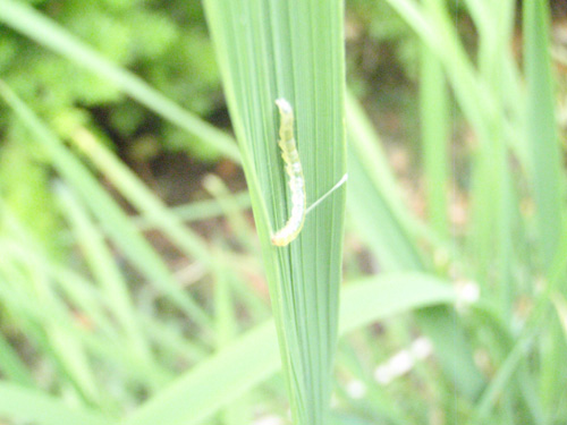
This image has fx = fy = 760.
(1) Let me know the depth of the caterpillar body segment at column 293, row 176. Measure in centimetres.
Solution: 11.0
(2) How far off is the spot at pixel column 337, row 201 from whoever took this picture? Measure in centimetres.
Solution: 11.6
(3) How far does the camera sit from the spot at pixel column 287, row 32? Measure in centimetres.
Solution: 10.6
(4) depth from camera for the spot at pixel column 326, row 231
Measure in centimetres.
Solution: 12.0
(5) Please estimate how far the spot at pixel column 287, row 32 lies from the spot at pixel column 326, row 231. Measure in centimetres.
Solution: 3.2
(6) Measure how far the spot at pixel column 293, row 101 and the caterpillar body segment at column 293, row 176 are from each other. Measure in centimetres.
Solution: 1.1
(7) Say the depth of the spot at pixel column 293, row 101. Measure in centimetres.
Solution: 11.0
